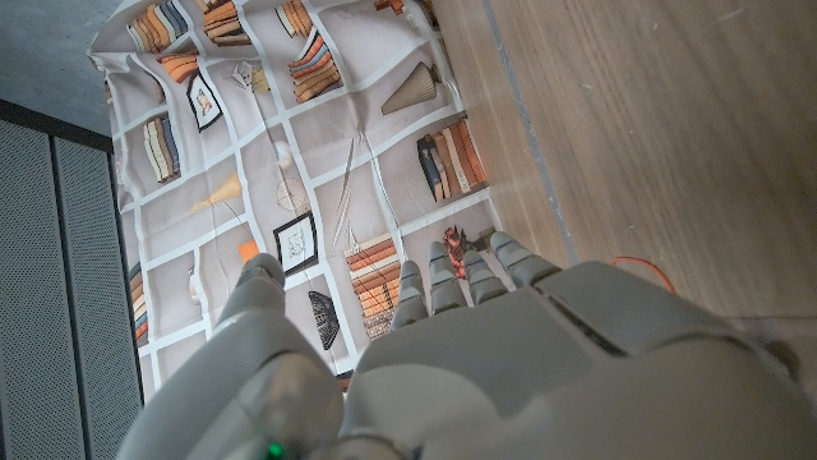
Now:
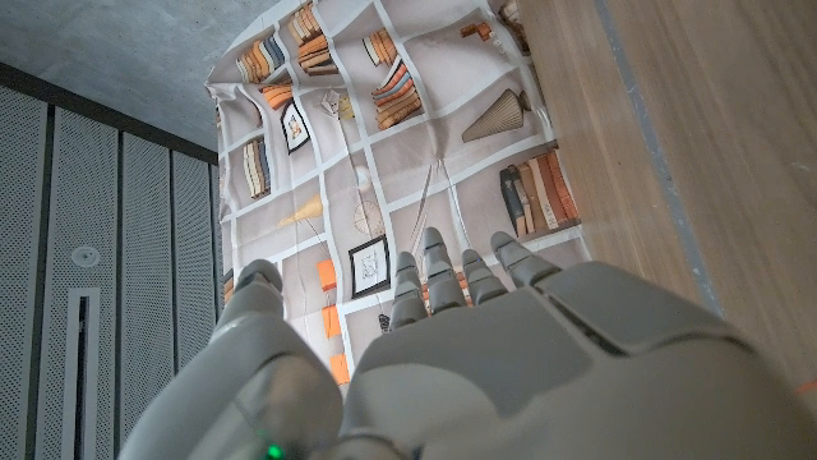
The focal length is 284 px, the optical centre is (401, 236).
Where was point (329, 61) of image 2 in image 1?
[240, 31]
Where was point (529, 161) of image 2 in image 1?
[442, 131]
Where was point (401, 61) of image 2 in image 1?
[317, 33]
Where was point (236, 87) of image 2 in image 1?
[129, 57]
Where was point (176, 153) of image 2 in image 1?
[59, 141]
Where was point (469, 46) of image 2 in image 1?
[383, 19]
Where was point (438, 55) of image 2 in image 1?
[354, 27]
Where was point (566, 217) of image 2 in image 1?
[476, 181]
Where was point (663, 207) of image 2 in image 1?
[529, 150]
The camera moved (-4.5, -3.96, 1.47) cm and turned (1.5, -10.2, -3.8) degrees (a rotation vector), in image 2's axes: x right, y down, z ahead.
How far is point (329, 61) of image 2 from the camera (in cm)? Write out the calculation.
Match in image 1: (240, 31)
Lens distortion: small, but non-square pixels can throw off triangulation
Estimated depth ≈ 75.9 cm
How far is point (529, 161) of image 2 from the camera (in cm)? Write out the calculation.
Match in image 1: (442, 131)
Lens distortion: small
Without the rotation = (442, 131) rotated by (-1.5, 10.2, 3.8) degrees = (502, 140)
Disparity in x = 502 - 529 = -27 px
Pixels from centre = 502 - 401 = 101 px
Depth = (focal length × move right - pixels from centre × move ahead) / disparity = (284 × (-4.5) - 101 × 1.47) / (-27) = (-1278 - 148.47) / (-27) = -1426.47 / (-27) = 52.8 cm
